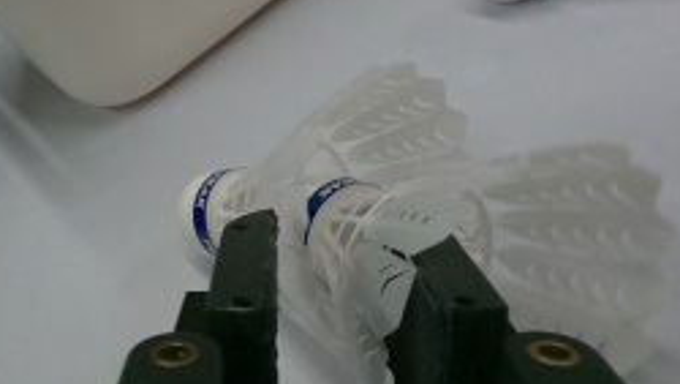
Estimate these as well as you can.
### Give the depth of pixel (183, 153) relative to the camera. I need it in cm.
Its depth is about 22.0 centimeters.

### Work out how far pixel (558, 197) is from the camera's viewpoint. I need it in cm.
It's about 13.6 centimeters away.

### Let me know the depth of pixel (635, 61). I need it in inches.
It's about 7.0 inches away.

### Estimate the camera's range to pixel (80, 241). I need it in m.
About 0.205 meters from the camera.

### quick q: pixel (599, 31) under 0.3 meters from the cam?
Yes

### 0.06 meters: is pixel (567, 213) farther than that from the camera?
Yes

